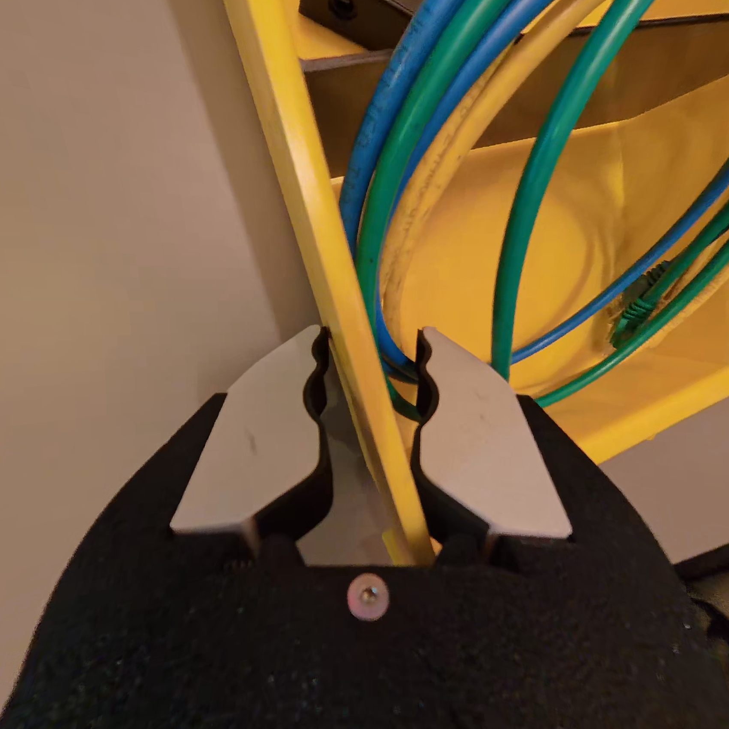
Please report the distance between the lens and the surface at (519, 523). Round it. About 6 cm.
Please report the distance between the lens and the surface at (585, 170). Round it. About 18 cm.
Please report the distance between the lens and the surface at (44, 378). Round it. About 15 cm.
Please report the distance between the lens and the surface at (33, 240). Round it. About 14 cm.
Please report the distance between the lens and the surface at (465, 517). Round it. About 6 cm.
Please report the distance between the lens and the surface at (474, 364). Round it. About 10 cm.
